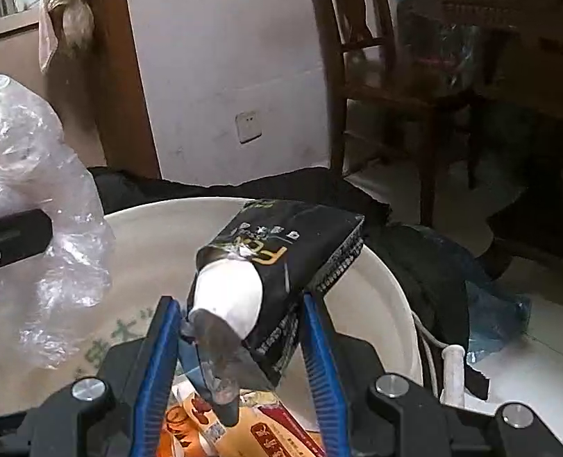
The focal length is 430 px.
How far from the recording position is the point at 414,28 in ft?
4.636

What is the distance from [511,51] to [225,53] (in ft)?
2.604

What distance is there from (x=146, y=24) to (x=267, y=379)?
3.388 feet

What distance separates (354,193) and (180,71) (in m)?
0.595

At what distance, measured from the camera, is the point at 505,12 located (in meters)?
0.422

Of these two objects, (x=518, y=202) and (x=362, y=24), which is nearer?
(x=518, y=202)

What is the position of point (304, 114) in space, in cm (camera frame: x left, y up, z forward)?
(-8.1, 38.2, 139.9)

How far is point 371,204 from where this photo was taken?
1.229 m

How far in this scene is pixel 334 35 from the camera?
1.290 metres

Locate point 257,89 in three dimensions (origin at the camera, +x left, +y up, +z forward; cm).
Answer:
(6.7, 41.8, 123.4)

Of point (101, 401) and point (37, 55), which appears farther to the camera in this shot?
point (37, 55)

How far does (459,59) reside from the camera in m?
1.350

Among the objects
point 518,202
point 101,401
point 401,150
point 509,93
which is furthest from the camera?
point 401,150

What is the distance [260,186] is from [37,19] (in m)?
0.813

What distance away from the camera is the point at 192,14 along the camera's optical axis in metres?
1.001

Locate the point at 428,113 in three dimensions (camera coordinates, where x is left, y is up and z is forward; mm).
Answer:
(-414, 313, 1103)

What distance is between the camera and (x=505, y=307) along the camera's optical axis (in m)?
0.850

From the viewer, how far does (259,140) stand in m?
1.308

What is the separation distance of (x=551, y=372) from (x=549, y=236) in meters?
0.310

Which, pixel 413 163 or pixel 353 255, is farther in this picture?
pixel 413 163

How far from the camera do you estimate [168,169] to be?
1.122 m

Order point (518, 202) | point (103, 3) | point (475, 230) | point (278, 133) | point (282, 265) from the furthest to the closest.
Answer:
point (278, 133), point (475, 230), point (518, 202), point (103, 3), point (282, 265)

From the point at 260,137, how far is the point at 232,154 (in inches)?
4.57
